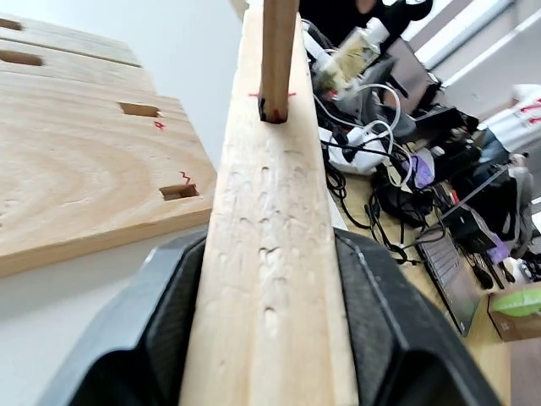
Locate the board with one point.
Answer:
(85, 187)

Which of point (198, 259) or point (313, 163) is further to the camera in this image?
point (313, 163)

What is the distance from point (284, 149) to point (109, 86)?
231 mm

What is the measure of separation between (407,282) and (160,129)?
10.36 inches

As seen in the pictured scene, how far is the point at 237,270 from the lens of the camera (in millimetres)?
77

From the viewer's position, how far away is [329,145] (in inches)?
20.93

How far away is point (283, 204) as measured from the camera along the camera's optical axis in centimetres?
9.0

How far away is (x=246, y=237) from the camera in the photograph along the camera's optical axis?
0.083m

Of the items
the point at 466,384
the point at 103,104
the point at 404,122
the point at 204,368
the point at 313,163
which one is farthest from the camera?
the point at 404,122

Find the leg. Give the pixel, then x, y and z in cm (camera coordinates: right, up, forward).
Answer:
(270, 212), at (0.0, 0.2, 8.8)

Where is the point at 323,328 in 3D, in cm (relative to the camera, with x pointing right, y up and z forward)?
(1.4, -3.0, 6.8)

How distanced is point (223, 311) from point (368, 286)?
39mm

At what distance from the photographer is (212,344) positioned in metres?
0.066

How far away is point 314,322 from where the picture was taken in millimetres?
69

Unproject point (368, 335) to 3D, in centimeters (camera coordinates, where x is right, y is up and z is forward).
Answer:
(2.3, -2.7, 6.0)

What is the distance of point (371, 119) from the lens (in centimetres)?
62.0

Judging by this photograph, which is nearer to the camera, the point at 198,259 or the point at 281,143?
the point at 198,259

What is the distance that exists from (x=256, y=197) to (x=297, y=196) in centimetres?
1.5

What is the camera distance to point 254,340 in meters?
0.067
